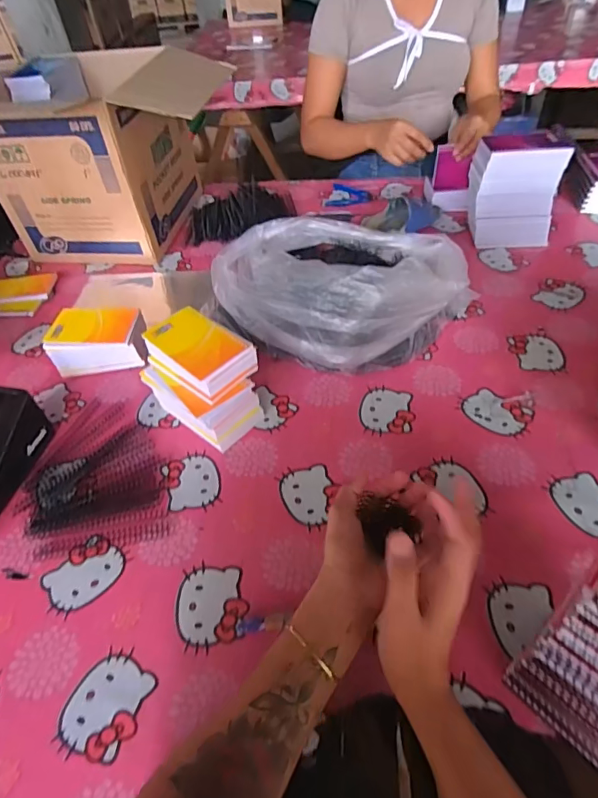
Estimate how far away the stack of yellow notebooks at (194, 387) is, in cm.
63.4
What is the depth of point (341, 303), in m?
0.677
